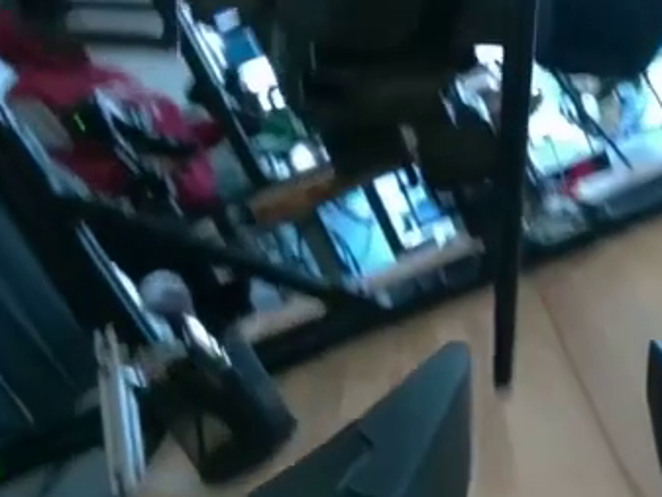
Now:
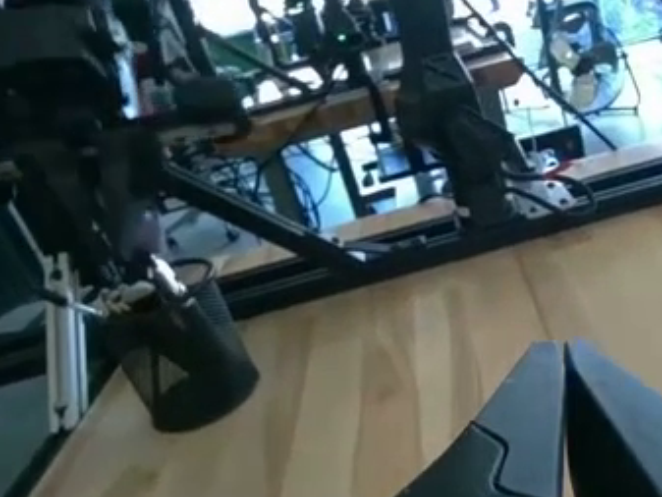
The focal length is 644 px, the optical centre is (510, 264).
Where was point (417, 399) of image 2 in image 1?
hidden
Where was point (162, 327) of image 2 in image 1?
[197, 385]
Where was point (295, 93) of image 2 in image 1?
[327, 158]
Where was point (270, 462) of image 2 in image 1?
out of view
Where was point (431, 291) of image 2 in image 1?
[453, 324]
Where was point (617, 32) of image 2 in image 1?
hidden
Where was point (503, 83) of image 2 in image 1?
[522, 117]
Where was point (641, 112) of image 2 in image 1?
out of view
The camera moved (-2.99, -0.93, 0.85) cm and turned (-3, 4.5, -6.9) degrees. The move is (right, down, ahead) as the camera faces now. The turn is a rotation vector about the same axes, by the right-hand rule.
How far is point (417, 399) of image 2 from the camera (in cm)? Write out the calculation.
Match in image 1: hidden, so can't triangulate
Estimated depth ~ 43.6 cm
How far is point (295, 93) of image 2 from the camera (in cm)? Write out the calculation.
Match in image 1: (327, 158)
Lens distortion: small
Corrected for the turn = (327, 158) rotated by (3, -4.5, 6.9) degrees = (286, 95)
Disparity in x = 286 - 295 = -9 px, too small to triangulate
Estimated depth ~ 168.7 cm
